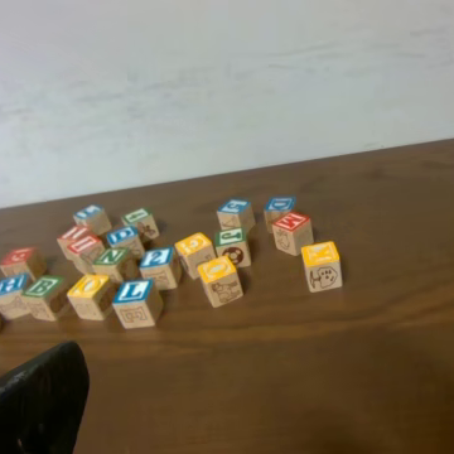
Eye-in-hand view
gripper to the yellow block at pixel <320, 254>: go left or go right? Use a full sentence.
To center on the yellow block at pixel <320, 254>, the arm must translate right.
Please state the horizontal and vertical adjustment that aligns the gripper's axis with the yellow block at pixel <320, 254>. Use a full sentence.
The in-plane displacement from the gripper axis to the yellow block at pixel <320, 254> amounts to 3.0 cm right and 10.0 cm down.
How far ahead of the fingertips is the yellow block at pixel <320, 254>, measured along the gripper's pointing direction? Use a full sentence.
Ignoring sideways offset, the yellow block at pixel <320, 254> is ahead of the fingertips along the tool axis by 24.3 cm.
